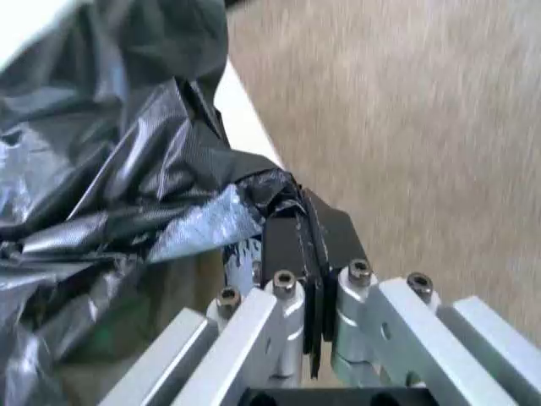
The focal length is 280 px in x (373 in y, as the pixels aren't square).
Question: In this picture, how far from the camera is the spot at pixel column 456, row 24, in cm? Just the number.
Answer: 35.1

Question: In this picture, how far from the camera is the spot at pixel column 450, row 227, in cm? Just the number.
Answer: 31.4

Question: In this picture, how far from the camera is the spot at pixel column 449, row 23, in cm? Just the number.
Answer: 35.5

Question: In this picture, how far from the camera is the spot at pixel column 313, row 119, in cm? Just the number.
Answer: 40.3

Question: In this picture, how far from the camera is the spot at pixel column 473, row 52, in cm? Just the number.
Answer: 33.8

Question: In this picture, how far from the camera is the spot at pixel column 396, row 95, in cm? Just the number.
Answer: 36.4

